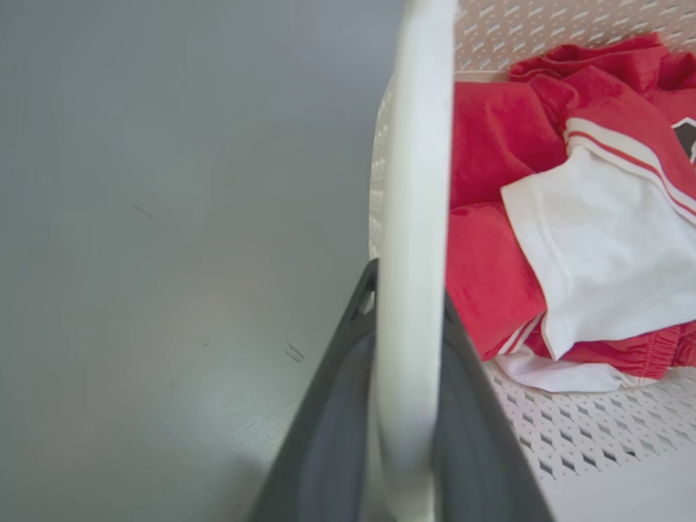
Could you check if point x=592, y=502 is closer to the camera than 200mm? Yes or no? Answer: yes
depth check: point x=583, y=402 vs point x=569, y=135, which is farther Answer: point x=583, y=402
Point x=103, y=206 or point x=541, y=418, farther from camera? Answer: point x=103, y=206
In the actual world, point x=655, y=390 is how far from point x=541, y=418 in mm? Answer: roughly 73mm
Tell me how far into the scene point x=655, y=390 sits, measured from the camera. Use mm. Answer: roughly 174mm
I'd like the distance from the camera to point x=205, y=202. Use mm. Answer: roughly 210mm
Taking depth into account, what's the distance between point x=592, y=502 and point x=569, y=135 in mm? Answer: roughly 147mm
